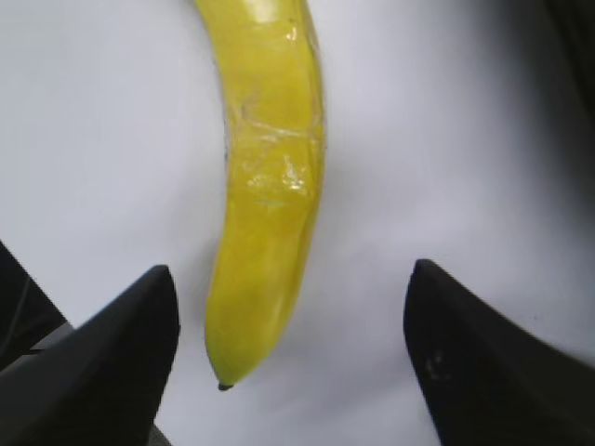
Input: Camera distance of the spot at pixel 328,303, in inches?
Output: 7.3 in.
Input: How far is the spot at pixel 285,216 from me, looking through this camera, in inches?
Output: 5.6 in.
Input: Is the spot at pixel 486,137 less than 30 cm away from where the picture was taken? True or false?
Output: True.
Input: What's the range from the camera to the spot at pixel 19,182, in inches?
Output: 7.0 in.
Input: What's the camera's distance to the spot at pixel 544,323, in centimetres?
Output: 18.1 cm.
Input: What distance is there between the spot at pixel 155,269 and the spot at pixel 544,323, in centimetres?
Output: 15.1 cm.
